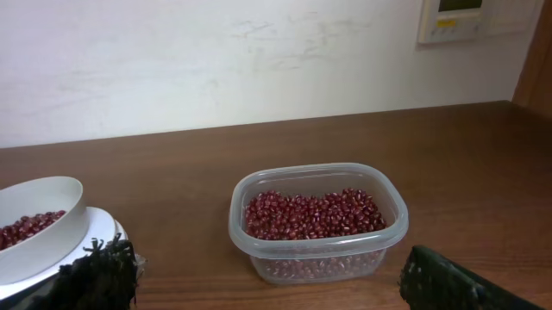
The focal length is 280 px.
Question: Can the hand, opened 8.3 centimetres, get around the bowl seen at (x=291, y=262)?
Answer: no

